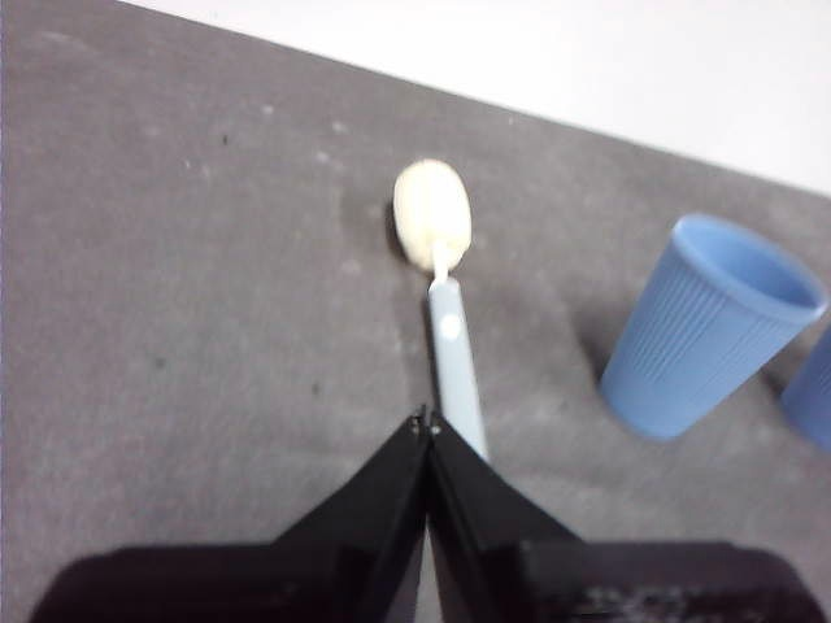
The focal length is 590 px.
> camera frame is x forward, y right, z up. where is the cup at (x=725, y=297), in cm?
(28.3, 14.3, 0.7)
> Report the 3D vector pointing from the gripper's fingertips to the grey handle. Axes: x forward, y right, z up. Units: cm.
(19.1, 1.4, 1.0)
